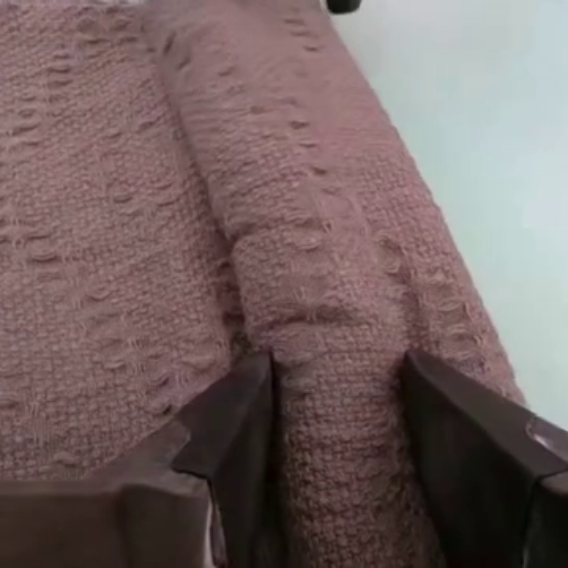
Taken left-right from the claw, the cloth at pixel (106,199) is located 61 mm left.
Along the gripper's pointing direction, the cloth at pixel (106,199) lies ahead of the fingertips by 46 mm.
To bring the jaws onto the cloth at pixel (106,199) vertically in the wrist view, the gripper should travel 30 mm up.
